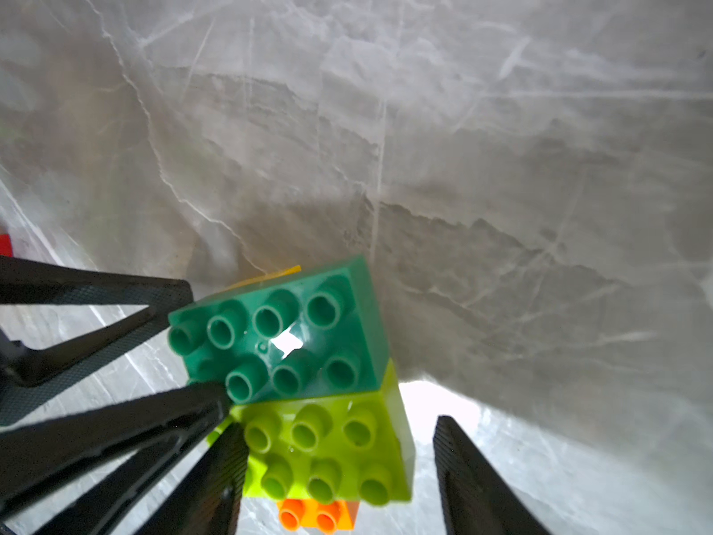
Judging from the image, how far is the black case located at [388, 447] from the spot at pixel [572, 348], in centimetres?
No black case visible.
What's the depth of the lime brick in this frame, in centimetres?
8.6 centimetres.
